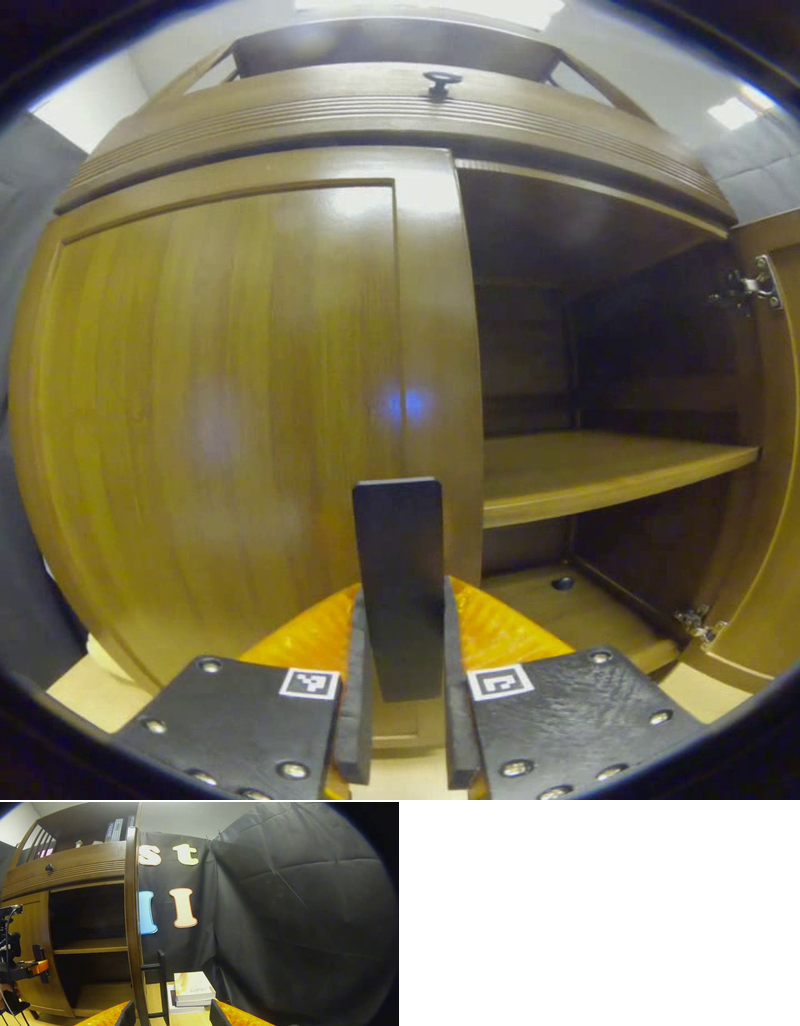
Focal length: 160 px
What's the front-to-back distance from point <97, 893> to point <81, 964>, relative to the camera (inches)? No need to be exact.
5 inches

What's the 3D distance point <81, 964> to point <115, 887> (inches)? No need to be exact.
23 inches

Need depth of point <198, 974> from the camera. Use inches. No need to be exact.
31 inches

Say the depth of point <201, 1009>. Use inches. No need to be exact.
22 inches

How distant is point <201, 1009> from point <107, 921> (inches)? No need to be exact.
27 inches

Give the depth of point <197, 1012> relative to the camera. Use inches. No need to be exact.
22 inches

